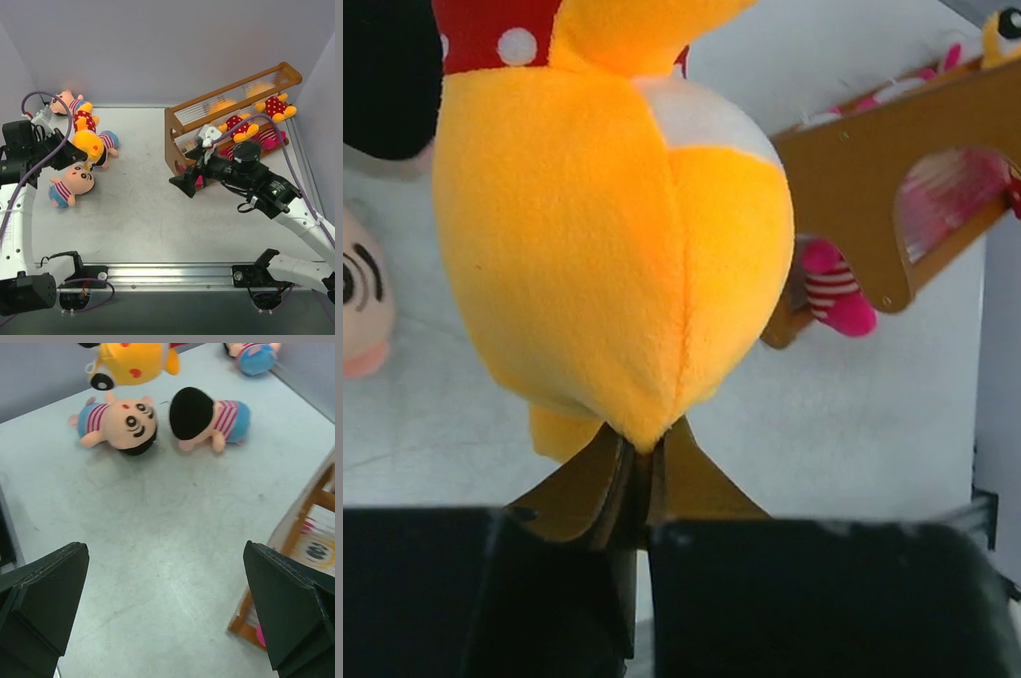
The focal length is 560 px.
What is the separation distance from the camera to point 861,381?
66.8 centimetres

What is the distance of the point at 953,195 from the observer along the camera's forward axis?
495 millimetres

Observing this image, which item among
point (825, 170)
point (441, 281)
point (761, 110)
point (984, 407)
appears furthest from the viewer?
point (984, 407)

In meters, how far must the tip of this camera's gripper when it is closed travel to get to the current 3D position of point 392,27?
0.25

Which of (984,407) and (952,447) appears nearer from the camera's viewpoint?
(952,447)

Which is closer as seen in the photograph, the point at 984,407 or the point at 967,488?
the point at 967,488

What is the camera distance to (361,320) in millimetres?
277

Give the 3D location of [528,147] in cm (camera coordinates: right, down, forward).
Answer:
(-3.0, -3.7, 10.7)

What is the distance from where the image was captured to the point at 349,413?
347mm

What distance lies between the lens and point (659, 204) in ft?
0.34

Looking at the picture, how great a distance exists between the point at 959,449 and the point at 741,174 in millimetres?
839

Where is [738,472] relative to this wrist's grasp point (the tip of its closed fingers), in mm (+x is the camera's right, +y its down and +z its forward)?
(62, 114, 402)

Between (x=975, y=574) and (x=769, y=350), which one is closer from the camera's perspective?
(x=975, y=574)

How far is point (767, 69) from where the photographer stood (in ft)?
1.81

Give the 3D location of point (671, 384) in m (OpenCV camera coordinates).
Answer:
(-0.002, 0.009, 0.107)

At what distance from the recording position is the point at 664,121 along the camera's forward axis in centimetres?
10.7

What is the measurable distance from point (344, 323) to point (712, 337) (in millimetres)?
235

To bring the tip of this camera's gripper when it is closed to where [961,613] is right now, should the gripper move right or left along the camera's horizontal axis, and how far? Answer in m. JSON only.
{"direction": "right", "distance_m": 0.022}

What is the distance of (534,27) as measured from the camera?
0.11m

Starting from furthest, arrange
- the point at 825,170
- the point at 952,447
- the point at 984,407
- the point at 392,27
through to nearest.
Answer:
the point at 984,407
the point at 952,447
the point at 825,170
the point at 392,27

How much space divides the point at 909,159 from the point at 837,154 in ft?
0.17

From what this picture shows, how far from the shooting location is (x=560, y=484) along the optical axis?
3.41 inches

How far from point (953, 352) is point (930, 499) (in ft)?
0.69

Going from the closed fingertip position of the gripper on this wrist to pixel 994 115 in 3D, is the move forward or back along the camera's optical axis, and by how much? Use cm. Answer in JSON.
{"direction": "forward", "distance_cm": 15.9}

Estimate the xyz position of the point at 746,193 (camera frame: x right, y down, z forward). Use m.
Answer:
(0.012, -0.028, 0.108)

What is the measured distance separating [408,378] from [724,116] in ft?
1.07

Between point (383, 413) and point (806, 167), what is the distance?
343 millimetres
